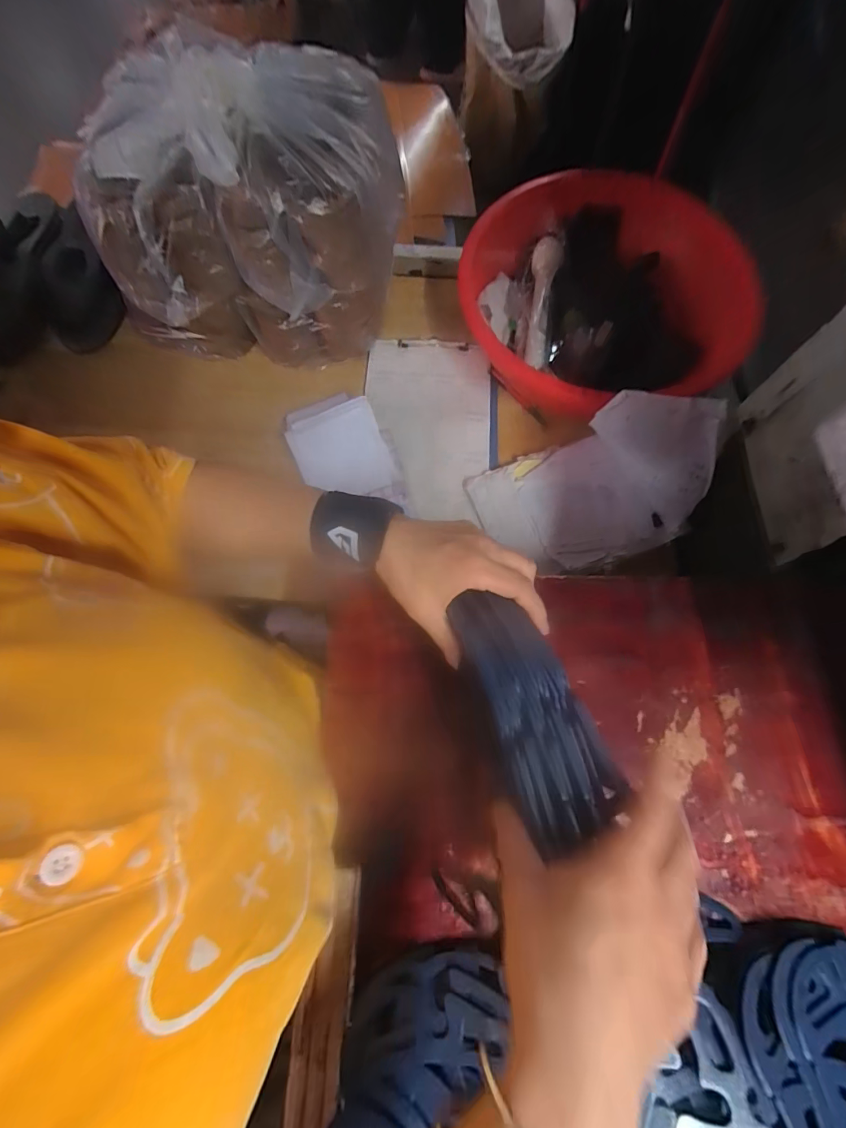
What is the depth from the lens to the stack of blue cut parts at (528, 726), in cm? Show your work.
Edges: (456, 596), (592, 842)
Real span across the line of sight ≈ 17.4 cm
Span in pixels = √((592 - 456)² + (842 - 596)²) = 281 px
Focal length ≈ 440 px
Depth = focal length · real span / span in pixels = 440 · 17.4 / 281 = 27.2 cm
